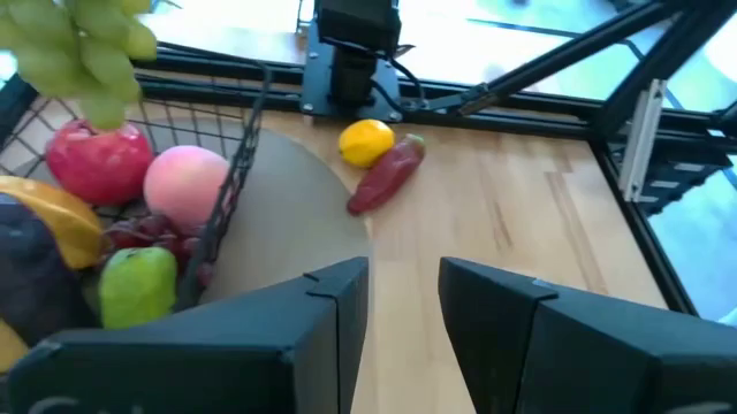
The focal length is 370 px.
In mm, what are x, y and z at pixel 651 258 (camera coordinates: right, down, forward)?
(335, 56, 442)

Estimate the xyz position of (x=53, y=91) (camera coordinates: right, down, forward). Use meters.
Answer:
(-0.154, -0.058, 0.179)

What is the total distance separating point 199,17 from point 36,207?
410mm

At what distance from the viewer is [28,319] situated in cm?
22.9

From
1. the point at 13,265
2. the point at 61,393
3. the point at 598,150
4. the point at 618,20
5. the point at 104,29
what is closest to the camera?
the point at 61,393

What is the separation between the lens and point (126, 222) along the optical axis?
29.0cm

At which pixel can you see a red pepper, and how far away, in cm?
[386,178], 41.1 cm

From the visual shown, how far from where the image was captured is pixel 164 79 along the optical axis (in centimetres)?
44.8

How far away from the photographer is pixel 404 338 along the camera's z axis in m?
0.346

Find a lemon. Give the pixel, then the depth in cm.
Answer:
(366, 142), 42.1 cm

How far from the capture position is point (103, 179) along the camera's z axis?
0.329 metres

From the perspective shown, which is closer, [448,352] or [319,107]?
[448,352]

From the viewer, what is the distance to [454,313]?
0.098 metres

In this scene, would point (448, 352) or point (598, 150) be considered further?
point (598, 150)

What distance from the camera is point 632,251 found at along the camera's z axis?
458 millimetres

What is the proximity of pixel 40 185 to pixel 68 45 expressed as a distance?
0.169 meters

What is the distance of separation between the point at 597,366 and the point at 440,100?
0.482 metres

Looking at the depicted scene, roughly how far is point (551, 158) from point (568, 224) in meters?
0.116

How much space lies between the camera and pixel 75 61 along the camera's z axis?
17.7cm
